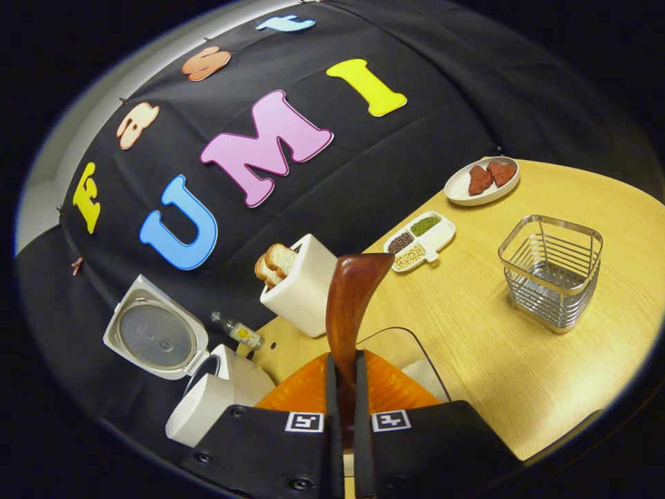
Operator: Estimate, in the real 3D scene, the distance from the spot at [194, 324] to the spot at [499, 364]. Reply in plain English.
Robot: Measured in 3D, the distance from the spot at [194, 324] to the spot at [499, 364] is 550mm.
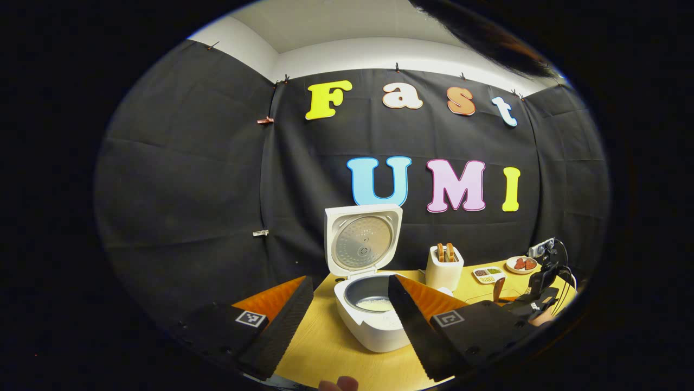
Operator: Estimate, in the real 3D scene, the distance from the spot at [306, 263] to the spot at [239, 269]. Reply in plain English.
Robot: Measured in 3D, the distance from the spot at [306, 263] to the spot at [239, 269] is 396mm.
